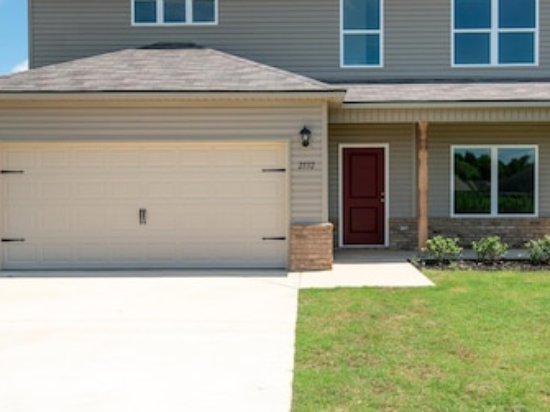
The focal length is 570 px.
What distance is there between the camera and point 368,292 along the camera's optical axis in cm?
823

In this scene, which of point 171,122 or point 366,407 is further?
point 171,122

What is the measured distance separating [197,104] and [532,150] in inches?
311

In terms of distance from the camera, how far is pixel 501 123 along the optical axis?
13.1 metres

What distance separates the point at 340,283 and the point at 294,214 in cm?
186

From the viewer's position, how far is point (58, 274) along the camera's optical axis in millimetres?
10365

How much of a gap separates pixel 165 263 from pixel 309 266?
268cm

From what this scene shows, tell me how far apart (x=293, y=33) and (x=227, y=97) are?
4208mm

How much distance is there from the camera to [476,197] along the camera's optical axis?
13301mm

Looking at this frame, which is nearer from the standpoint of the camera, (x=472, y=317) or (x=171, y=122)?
(x=472, y=317)

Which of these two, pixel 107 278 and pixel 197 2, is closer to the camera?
pixel 107 278

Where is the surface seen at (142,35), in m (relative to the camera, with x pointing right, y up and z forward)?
(-3.17, 4.09, 13.85)

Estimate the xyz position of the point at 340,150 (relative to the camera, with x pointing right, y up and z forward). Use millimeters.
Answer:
(1527, 1295, 13241)

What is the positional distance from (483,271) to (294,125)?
425 cm

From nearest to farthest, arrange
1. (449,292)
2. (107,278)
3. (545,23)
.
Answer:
(449,292), (107,278), (545,23)

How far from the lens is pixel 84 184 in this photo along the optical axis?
1073 cm

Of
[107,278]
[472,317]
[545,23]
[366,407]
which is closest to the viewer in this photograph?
[366,407]

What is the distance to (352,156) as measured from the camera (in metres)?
13.3

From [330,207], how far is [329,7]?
4.73 metres

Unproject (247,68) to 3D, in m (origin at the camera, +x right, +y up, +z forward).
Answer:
(-0.55, 2.78, 11.58)

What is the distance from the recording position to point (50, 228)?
10.8 m

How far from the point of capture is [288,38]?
13.6 metres

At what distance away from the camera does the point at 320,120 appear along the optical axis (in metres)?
10.4
